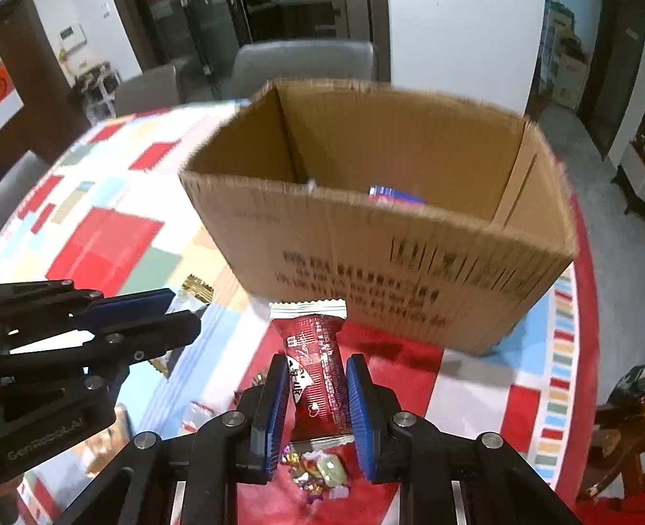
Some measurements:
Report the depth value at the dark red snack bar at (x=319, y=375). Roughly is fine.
110 mm
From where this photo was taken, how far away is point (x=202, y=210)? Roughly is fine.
187 mm
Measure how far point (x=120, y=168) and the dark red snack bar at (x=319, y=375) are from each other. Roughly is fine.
647 mm
